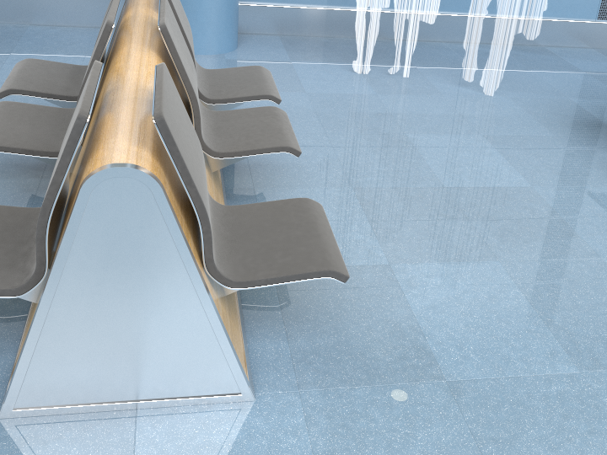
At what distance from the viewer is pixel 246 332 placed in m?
2.64

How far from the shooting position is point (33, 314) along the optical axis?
7.40ft

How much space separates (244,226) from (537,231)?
1601 mm

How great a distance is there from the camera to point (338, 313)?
9.09 feet

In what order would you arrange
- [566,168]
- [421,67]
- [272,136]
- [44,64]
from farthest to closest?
[421,67] → [566,168] → [44,64] → [272,136]

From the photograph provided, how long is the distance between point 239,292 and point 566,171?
2.22m

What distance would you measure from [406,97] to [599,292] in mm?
2436

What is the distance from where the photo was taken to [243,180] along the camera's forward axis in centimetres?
373

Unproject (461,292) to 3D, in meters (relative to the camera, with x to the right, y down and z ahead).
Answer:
(0.63, 0.26, 2.95)

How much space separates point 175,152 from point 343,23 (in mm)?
4674

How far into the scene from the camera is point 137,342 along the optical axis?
217cm

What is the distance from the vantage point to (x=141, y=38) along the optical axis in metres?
2.97

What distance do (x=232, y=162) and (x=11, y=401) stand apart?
1440 millimetres

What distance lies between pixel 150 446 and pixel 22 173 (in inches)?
76.7

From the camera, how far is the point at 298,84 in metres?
5.16

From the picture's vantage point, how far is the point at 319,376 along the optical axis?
8.06 feet

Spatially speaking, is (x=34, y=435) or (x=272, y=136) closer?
(x=34, y=435)

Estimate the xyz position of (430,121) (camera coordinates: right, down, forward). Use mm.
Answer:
(806, -672, 4689)

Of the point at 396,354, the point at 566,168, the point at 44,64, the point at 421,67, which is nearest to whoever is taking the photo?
the point at 396,354

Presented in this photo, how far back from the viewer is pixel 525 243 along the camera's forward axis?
3342 mm

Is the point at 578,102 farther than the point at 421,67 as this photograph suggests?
No

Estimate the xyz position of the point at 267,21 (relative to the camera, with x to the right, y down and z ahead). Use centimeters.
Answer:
(-30, -173, 625)

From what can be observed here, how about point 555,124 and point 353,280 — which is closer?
point 353,280
